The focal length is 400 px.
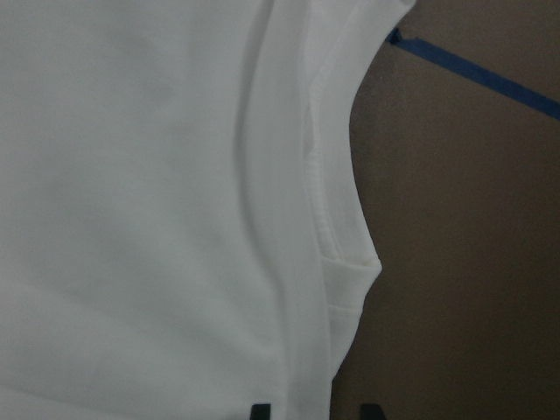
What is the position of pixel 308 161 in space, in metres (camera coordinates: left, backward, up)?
(-0.013, -0.198, 0.023)

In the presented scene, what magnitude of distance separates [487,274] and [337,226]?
88mm

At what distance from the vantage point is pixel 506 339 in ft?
0.699

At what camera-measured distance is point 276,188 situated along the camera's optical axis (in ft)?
0.634

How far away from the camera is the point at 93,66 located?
7.13 inches

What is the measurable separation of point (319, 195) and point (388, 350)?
0.274ft

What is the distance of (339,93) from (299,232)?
0.241 feet

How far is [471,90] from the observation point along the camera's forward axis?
0.736ft

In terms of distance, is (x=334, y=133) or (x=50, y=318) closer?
(x=50, y=318)

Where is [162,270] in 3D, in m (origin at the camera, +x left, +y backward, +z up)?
(0.053, -0.181, -0.028)

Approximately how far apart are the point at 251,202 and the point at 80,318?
3.48 inches

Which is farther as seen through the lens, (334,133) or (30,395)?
(334,133)

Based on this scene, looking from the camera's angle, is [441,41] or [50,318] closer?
[50,318]

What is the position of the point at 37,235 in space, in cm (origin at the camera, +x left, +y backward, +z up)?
(10.3, -17.1, -1.1)

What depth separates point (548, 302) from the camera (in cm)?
22.1

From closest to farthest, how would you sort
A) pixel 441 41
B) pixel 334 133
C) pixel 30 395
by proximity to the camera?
pixel 30 395 < pixel 334 133 < pixel 441 41

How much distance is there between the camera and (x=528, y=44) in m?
0.235

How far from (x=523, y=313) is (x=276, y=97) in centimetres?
17.3

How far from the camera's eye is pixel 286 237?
19.3cm

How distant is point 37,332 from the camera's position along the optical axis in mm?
167

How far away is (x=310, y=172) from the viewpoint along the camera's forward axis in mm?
197

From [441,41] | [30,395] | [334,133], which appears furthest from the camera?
[441,41]

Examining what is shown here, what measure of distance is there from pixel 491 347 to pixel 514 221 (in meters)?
0.069
